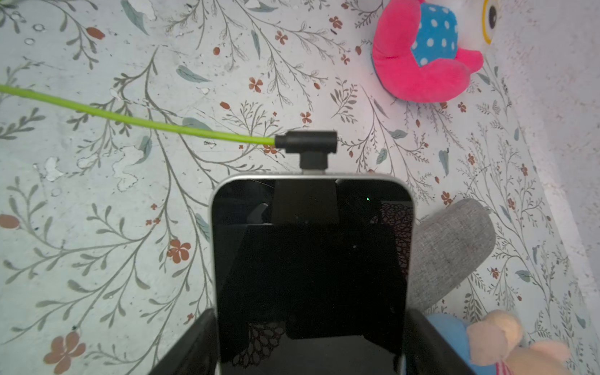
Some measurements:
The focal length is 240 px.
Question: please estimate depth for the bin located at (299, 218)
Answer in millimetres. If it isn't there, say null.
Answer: null

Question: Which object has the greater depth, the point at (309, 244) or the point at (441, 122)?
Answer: The point at (441, 122).

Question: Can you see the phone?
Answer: Yes.

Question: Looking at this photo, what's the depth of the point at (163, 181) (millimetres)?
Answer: Around 186 mm.

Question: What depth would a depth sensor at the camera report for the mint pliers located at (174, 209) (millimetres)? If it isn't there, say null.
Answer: null

